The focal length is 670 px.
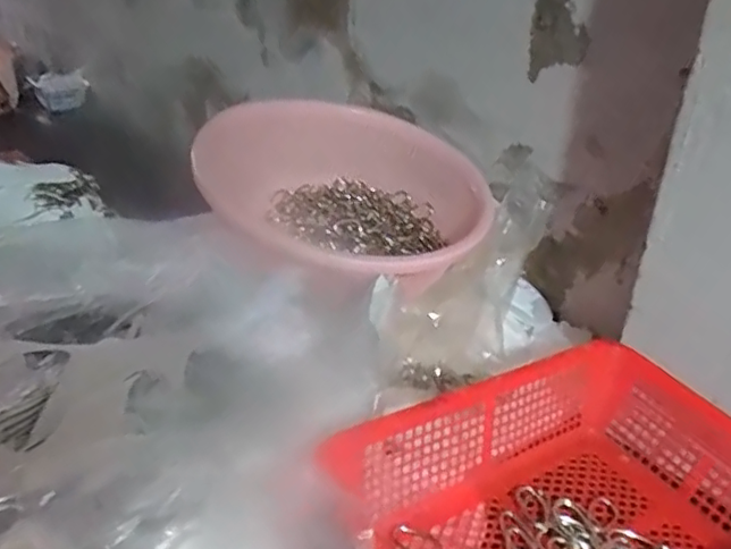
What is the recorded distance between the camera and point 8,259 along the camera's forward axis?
1.699 ft

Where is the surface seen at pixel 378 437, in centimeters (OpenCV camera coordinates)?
(0.8, 10.1, 41.5)

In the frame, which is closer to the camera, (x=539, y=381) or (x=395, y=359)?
(x=539, y=381)

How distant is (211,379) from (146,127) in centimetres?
103.3

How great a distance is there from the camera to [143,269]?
0.57m

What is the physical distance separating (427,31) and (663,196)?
0.45m

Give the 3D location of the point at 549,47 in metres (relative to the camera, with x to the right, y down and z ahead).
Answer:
(0.178, -0.220, 0.644)

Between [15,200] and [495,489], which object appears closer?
[495,489]

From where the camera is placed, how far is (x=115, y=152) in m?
1.41

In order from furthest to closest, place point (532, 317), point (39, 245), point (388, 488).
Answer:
point (532, 317) → point (39, 245) → point (388, 488)

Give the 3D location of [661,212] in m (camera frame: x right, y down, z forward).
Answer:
(0.220, -0.046, 0.495)

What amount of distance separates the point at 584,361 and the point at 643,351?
5.0 centimetres

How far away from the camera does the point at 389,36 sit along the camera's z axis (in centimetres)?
83.0

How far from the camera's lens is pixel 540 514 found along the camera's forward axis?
1.500 feet

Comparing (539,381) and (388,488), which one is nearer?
(388,488)

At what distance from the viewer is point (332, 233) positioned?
2.218 ft

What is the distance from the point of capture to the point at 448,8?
2.700ft

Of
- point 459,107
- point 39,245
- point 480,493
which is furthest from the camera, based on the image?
point 459,107

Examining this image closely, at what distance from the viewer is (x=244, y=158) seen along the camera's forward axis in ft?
2.22

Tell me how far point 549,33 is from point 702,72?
218mm

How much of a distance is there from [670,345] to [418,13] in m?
0.51

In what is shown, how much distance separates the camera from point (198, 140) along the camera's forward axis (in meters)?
0.61

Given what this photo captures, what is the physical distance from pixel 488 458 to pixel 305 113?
1.303 feet
